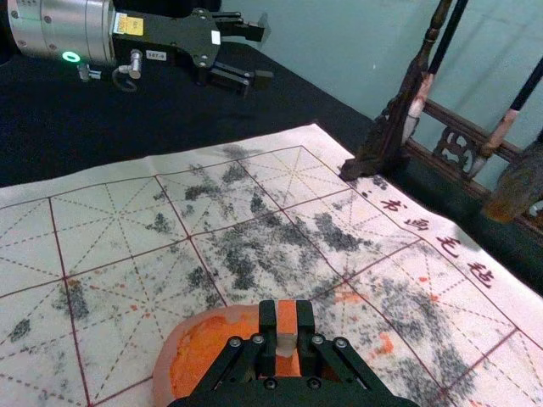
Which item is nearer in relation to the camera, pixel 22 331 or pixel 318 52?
pixel 22 331

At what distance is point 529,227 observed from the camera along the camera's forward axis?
0.894 ft

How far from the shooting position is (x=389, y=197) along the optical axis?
0.379 metres

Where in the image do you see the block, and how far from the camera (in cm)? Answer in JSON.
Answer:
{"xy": [288, 329], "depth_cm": 14.4}

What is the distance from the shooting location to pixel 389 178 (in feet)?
1.337

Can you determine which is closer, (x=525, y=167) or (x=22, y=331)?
(x=22, y=331)

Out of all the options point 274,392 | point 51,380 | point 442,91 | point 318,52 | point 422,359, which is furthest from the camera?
point 318,52

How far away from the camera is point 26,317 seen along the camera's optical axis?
223 millimetres

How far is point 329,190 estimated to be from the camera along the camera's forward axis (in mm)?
377

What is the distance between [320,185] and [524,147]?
0.749ft

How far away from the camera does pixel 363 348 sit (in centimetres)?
23.3

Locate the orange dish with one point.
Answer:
(213, 354)

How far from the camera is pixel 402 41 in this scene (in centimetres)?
46.5

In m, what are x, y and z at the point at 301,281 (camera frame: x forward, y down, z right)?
(0.275, 0.065, 0.027)

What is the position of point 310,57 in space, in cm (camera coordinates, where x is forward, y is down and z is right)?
(62.6, -27.6, 7.7)

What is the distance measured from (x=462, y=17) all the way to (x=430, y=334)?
36.7 cm

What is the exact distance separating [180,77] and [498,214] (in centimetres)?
50.4

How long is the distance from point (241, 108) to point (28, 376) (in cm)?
41.1

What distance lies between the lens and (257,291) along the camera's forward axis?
0.263 metres
